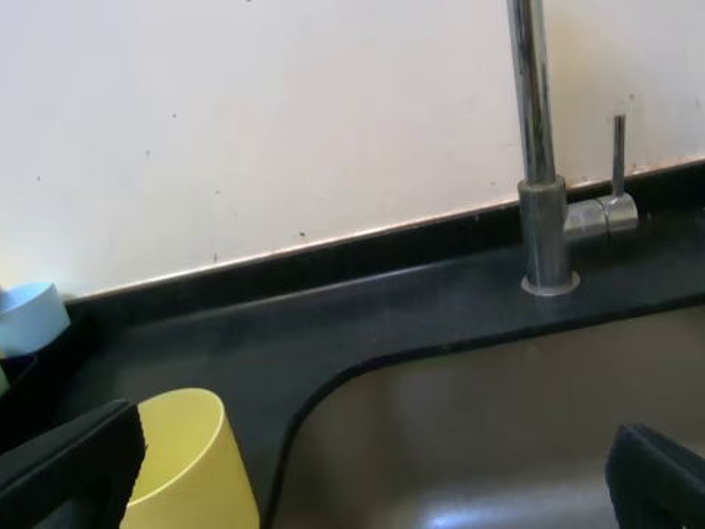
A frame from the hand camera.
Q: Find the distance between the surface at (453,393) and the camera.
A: 380 mm.
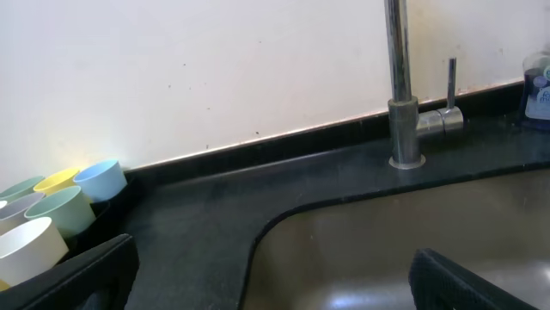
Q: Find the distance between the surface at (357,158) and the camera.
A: 472 mm.
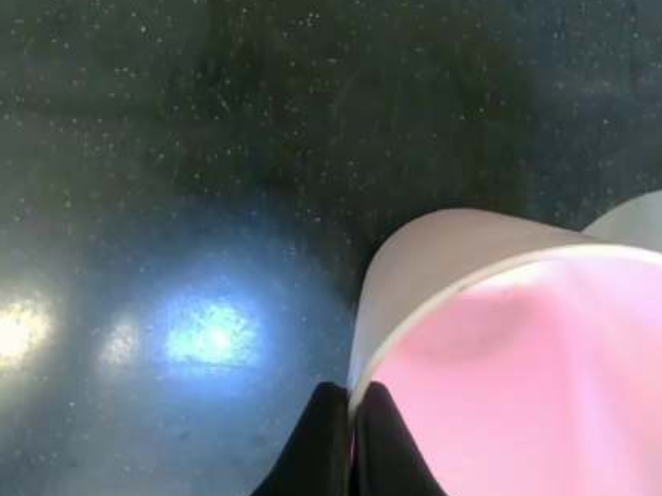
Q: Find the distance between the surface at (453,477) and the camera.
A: 124 mm.
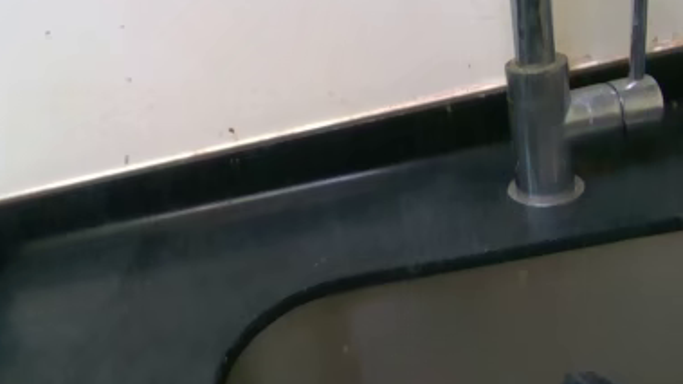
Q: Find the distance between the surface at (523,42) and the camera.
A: 402 mm.
